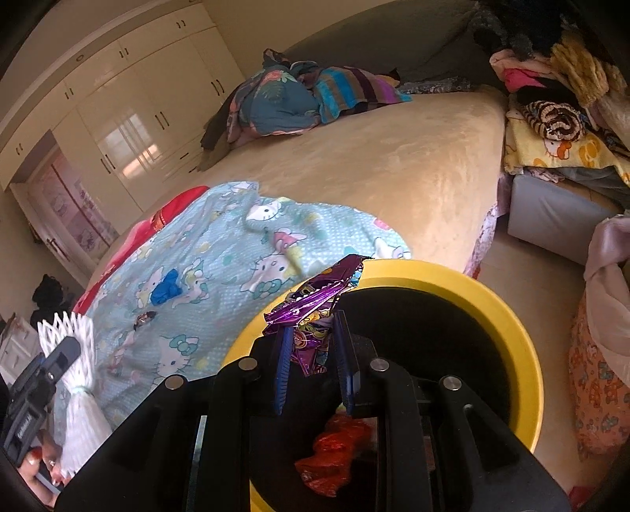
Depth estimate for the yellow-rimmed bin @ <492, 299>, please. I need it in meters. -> 0.151 meters
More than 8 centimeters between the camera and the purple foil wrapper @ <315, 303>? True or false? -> true
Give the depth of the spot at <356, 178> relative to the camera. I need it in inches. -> 17.7 inches
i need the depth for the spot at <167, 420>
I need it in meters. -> 0.048 meters
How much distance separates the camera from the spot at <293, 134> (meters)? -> 0.989 meters
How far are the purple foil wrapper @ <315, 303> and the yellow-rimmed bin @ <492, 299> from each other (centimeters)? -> 14.7 centimeters
